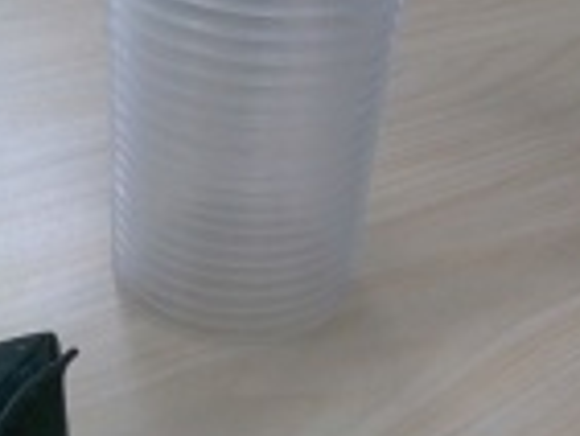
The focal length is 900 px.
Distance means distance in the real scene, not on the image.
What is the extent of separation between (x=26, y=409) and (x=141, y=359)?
0.484 ft

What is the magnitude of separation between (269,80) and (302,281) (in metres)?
0.059

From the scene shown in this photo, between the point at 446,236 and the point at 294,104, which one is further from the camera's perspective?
the point at 446,236

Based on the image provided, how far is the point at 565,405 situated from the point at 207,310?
3.88 inches

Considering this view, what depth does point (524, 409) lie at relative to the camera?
0.230 meters

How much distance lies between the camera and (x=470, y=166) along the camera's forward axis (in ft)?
1.091

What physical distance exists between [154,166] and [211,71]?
32mm

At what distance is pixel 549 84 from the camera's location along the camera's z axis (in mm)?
402

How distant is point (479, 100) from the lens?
1.244 feet

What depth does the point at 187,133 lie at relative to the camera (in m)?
0.211

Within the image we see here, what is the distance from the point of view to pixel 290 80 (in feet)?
0.667

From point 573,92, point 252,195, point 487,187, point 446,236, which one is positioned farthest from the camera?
point 573,92

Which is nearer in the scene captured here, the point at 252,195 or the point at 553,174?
the point at 252,195

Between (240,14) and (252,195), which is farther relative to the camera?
(252,195)

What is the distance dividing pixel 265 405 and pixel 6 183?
0.410 ft

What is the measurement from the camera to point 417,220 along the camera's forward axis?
29.9cm

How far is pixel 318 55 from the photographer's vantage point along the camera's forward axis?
0.204 metres

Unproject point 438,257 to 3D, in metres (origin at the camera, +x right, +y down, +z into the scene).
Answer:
(0.047, 0.013, 0.283)

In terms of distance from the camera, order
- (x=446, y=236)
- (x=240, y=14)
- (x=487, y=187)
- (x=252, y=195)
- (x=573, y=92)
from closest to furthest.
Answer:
(x=240, y=14) < (x=252, y=195) < (x=446, y=236) < (x=487, y=187) < (x=573, y=92)

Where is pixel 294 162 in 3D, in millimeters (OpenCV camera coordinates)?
(1, -13, 216)

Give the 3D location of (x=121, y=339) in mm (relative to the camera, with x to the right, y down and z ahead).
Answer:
(-45, 33, 237)

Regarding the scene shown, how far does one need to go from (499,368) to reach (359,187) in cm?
6.3

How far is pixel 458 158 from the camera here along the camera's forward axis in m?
0.337
